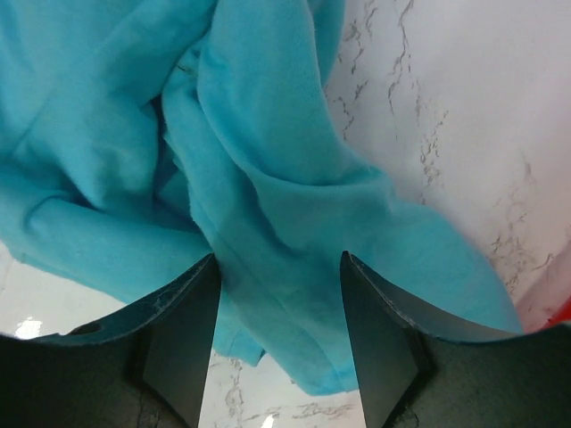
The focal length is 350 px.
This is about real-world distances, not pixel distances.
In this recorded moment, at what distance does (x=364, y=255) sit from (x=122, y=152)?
0.112 meters

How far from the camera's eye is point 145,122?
13.6 cm

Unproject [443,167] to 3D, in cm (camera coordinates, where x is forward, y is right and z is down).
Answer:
(18.6, 8.6, -2.6)

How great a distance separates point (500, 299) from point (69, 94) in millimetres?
222

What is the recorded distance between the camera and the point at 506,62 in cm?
17.3

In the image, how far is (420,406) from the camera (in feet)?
0.214

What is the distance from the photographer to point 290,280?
0.145 m

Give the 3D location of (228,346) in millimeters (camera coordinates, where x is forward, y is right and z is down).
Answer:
(183, -29, 69)

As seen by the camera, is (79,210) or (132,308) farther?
(79,210)

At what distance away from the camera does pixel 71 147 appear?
5.09 inches

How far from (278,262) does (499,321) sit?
131 mm

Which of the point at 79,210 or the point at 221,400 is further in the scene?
the point at 221,400

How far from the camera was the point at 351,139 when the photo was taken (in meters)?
0.178

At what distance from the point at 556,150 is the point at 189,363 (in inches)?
8.32

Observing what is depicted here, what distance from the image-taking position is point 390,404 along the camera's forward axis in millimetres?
81

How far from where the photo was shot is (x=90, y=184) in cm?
13.6

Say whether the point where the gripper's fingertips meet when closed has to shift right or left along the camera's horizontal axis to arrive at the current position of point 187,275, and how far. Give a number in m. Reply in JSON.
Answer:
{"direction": "left", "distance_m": 0.030}

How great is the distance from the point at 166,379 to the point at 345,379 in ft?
0.402

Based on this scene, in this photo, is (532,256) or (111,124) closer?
(111,124)

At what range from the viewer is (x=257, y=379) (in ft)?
0.706

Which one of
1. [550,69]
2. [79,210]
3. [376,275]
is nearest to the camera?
[376,275]

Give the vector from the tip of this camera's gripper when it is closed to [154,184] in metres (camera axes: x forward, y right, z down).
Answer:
(0.010, -0.057, -0.035)

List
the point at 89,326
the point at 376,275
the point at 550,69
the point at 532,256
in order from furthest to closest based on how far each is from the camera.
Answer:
the point at 532,256, the point at 550,69, the point at 376,275, the point at 89,326

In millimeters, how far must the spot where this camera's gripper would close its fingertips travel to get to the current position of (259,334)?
35

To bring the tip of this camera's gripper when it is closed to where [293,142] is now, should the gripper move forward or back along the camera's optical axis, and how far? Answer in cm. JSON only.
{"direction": "back", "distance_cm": 2.4}

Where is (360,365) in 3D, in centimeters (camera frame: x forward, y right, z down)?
(11.1, 2.5, 4.8)

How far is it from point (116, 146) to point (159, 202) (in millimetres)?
41
